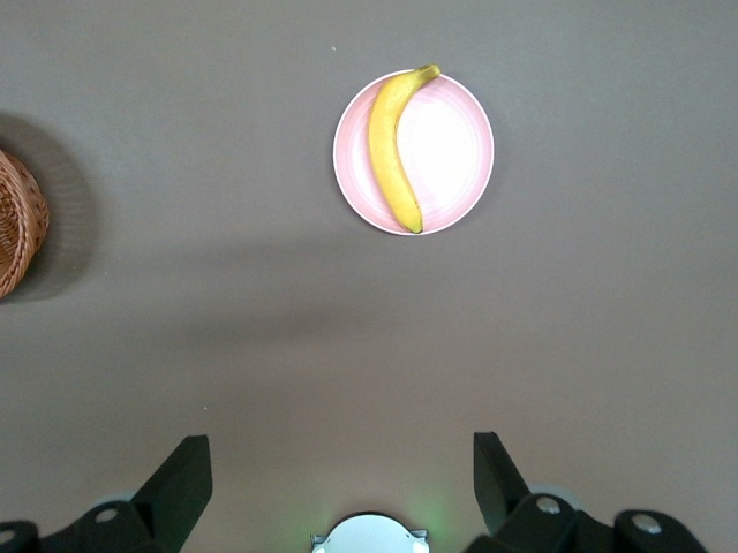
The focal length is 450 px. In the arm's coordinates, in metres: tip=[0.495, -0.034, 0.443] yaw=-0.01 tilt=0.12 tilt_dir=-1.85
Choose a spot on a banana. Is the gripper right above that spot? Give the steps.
Banana: pixel (396, 92)
Where the gripper would land: (371, 245)
Gap right in the picture ~ 0.031 m
Gap up in the picture ~ 0.184 m
Picture right, in the arm's axes = (cos(yaw), sin(yaw)) = (cos(-0.01), sin(-0.01)) = (1.000, -0.010)
Picture up, in the arm's axes = (-sin(yaw), cos(yaw)) = (0.010, 1.000)
Move = gap right * picture right + gap up * picture up = 0.031 * (1.000, -0.010) + 0.184 * (0.010, 1.000) = (0.033, 0.184) m
Goal = tip + move = (0.495, -0.034) + (0.033, 0.184) = (0.528, 0.150) m
Length of the move = sqrt(0.033**2 + 0.184**2) = 0.187 m
Lined up (within 0.02 m)? 0.187 >= 0.02, so no
